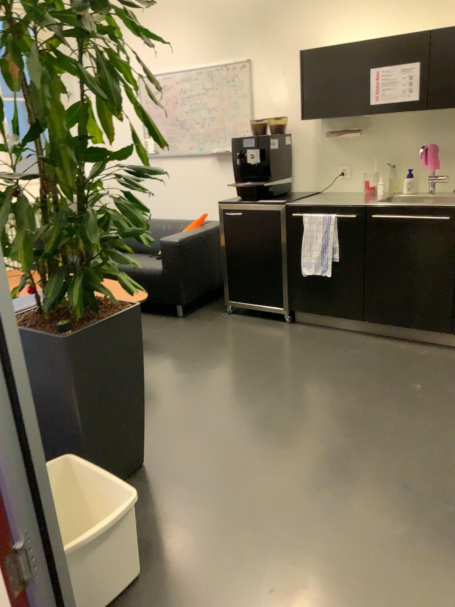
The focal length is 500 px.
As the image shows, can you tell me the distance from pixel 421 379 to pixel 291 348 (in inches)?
33.9

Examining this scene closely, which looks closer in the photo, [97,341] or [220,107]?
[97,341]

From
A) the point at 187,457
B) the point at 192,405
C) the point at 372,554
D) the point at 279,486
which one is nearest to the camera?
the point at 372,554

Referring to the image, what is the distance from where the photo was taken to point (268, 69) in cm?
391

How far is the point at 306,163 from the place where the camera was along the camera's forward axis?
3977 millimetres

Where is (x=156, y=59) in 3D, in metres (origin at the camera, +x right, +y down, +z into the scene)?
(-0.60, -2.02, 4.30)

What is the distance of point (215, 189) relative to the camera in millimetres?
4562

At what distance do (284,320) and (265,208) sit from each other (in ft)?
2.74

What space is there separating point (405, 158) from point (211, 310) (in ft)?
6.21

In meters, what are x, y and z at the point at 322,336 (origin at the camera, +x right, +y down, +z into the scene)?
(0.67, 0.28, 3.53)

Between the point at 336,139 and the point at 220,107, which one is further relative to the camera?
the point at 220,107

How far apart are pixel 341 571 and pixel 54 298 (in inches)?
51.3

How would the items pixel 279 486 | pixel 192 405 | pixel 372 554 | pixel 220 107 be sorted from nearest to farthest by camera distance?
pixel 372 554
pixel 279 486
pixel 192 405
pixel 220 107

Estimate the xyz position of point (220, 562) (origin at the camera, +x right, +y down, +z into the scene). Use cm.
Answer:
(-2, 89, 170)

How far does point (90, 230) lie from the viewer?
1.73 metres

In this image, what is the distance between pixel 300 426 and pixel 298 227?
150 centimetres

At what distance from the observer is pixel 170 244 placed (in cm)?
398

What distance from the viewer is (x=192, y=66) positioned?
4.23 m

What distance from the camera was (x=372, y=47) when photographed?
3148 mm

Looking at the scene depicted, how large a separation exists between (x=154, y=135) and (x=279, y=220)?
1852 millimetres

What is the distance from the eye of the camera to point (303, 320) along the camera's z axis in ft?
12.2

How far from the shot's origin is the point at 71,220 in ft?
5.65

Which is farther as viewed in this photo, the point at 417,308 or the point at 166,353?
the point at 166,353
